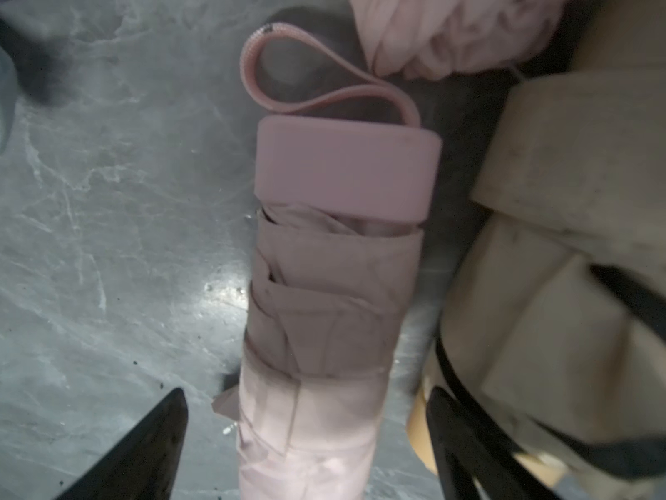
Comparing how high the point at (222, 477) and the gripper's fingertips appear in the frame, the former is lower.
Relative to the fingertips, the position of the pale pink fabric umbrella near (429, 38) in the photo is higher.
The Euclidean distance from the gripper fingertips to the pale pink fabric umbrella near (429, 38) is 10.4 cm.
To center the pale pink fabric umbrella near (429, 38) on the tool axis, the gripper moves 2.9 cm right and 9.8 cm up.
